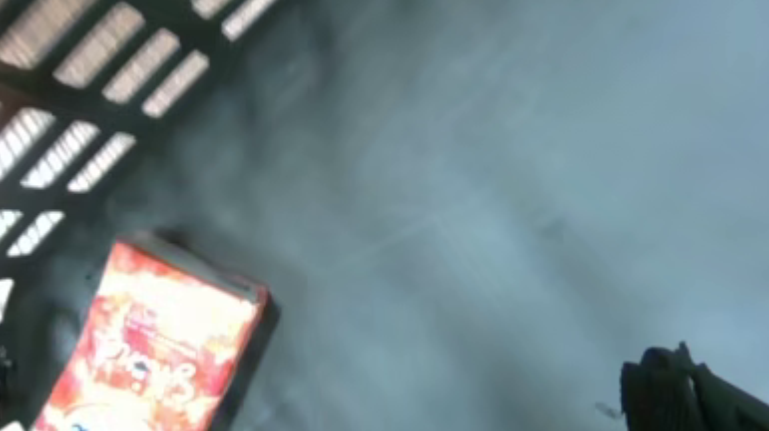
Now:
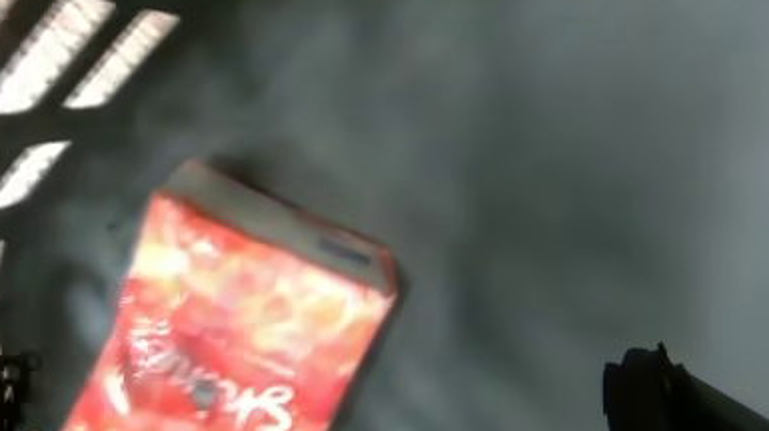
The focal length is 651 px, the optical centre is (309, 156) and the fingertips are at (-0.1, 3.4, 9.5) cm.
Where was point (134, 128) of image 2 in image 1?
[105, 209]
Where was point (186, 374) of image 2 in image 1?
[128, 356]
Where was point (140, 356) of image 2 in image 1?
[100, 346]
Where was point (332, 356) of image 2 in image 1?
[220, 343]
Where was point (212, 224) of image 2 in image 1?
[149, 258]
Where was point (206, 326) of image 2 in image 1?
[142, 323]
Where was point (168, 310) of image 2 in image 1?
[119, 314]
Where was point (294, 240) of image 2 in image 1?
[201, 273]
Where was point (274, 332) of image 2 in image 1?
[185, 326]
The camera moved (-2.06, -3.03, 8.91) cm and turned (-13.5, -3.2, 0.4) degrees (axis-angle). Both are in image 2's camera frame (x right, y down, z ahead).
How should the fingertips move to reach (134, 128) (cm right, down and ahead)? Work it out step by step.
In image 1: (105, 209)
Lens distortion: small
Corrected for the turn = (105, 209) rotated by (13.5, 3.2, -0.4) degrees = (143, 56)
Shift in y = 56 - 128 = -72 px
Pixels from centre = 56 - 156 = -100 px
Depth = (focal length · move down - pixels from centre · move ahead) / shift = (651 · (-3.03) - (-100) · 8.91) / (-72) = (-1972.53 - (-891)) / (-72) = -1081.53 / (-72) = 15.0 cm
Right of the camera = (x - centre x) · depth / focal length = (134 - 309) · 15.0 / 651 = -4.0 cm
Down from the camera = (y - centre y) · depth / focal length = (128 - 156) · 15.0 / 651 = -0.6 cm
Offset = (right, down, depth) - fingertips = (-4.0, -0.6, 15.0) - (-0.1, 3.4, 9.5) = (-3.9, -4.0, 5.5) cm
Between the fingers? no
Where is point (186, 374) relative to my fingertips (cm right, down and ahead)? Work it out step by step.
In image 1: (128, 356)
Lens distortion: small
Corrected for the turn = (128, 356) rotated by (13.5, 3.2, -0.4) degrees = (174, 196)
Shift in y = 196 - 374 = -178 px
Pixels from centre = 196 - 156 = 40 px
Depth = (focal length · move down - pixels from centre · move ahead) / shift = (651 · (-3.03) - 40 · 8.91) / (-178) = (-1972.53 - 356.4) / (-178) = -2328.93 / (-178) = 13.1 cm
Right of the camera = (x - centre x) · depth / focal length = (186 - 309) · 13.1 / 651 = -2.5 cm
Down from the camera = (y - centre y) · depth / focal length = (374 - 156) · 13.1 / 651 = 4.4 cm
Offset = (right, down, depth) - fingertips = (-2.5, 4.4, 13.1) - (-0.1, 3.4, 9.5) = (-2.4, 1.0, 3.6) cm
Between the fingers? no
